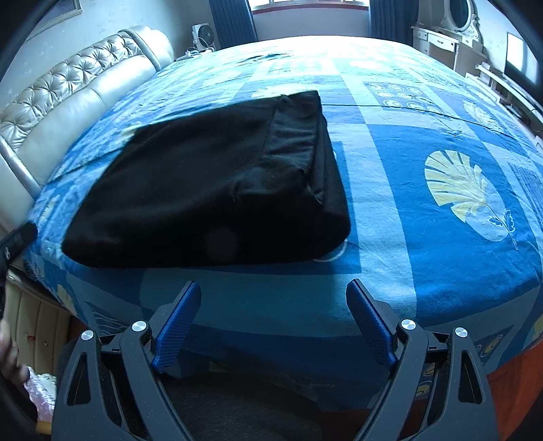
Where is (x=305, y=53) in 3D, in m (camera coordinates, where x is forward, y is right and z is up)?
(0.505, 0.109, 0.579)

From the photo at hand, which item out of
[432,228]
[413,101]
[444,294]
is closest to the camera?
[444,294]

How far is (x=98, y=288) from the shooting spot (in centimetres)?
14.8

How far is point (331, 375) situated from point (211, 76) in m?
0.690

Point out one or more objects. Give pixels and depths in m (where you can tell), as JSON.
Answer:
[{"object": "black pants", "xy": [210, 190]}, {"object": "bed", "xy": [424, 237], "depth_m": 0.119}]

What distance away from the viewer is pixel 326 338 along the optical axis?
0.102 metres

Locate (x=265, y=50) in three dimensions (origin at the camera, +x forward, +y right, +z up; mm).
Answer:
(637, -31, 742)

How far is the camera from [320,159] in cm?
14.2

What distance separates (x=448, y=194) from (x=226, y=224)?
0.599ft

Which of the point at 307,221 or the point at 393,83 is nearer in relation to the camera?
the point at 307,221

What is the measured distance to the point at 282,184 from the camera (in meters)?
0.110

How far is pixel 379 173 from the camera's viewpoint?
160 millimetres

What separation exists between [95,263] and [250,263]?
16.5 centimetres

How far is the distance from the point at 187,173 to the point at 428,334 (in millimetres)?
200

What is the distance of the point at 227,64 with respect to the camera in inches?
21.91

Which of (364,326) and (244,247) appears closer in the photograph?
(364,326)

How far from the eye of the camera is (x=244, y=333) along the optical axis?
0.368ft

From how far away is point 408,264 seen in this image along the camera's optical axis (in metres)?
0.111
